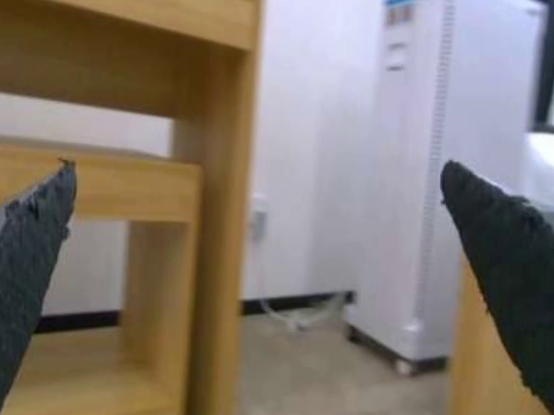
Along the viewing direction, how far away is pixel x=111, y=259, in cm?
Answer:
About 146.3 cm.
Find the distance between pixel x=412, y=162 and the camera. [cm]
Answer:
Roughly 155.0 cm.
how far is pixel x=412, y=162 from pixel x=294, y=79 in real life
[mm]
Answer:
Roughly 554 mm.
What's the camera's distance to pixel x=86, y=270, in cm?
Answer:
Its depth is about 141.6 cm.
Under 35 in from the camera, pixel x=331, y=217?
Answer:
no
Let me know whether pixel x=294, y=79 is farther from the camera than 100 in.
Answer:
no
